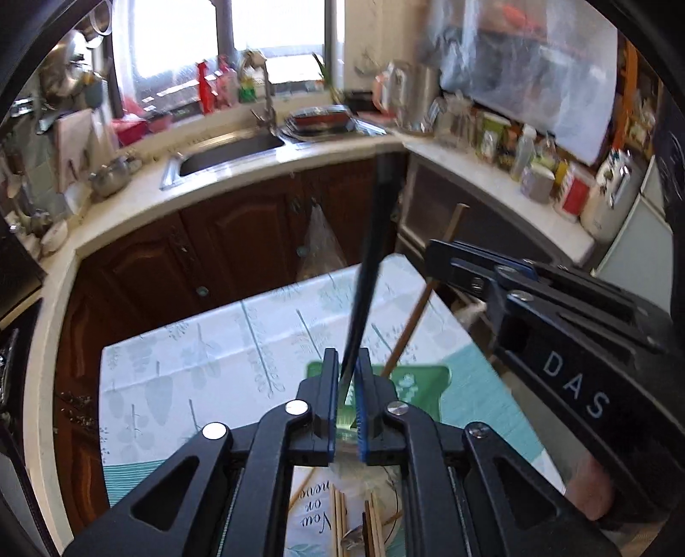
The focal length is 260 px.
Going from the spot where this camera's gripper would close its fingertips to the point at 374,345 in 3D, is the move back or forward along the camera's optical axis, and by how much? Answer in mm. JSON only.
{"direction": "forward", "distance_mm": 273}

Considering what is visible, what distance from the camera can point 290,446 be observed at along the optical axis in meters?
0.07

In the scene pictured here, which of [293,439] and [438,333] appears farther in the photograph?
[438,333]

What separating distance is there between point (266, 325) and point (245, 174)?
1.394ft

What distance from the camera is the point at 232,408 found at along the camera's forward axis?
0.33m

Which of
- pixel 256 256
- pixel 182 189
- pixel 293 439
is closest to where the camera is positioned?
pixel 293 439

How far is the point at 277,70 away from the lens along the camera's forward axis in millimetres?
903

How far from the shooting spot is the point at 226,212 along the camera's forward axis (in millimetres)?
658

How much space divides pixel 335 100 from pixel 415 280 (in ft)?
3.47

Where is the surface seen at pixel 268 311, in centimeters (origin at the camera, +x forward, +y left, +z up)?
(44.3, 12.5, -3.7)

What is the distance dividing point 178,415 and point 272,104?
1.17 meters

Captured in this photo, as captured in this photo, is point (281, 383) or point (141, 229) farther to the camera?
point (141, 229)

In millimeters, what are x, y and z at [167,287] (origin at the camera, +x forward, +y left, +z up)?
(688, 538, 7)

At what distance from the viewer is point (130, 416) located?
0.29 metres

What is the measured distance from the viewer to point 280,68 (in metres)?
0.90

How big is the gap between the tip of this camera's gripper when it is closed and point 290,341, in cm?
29.0

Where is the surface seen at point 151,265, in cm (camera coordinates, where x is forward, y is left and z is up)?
(61.6, 54.6, 7.0)

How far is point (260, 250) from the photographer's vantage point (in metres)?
0.80

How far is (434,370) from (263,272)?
0.74m

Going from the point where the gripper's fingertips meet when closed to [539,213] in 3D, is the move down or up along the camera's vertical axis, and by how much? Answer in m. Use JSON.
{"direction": "up", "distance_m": 0.231}

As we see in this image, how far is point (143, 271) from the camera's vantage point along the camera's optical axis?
23.96 inches

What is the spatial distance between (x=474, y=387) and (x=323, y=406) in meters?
0.35

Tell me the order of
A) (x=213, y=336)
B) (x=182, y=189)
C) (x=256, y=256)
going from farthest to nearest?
1. (x=256, y=256)
2. (x=182, y=189)
3. (x=213, y=336)

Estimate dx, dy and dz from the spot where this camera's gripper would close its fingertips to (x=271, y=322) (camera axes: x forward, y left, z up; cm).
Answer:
(29.8, 11.5, -1.9)

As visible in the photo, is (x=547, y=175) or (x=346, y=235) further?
(x=346, y=235)

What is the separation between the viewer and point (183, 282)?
71.2 cm

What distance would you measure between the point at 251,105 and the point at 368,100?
0.52 m
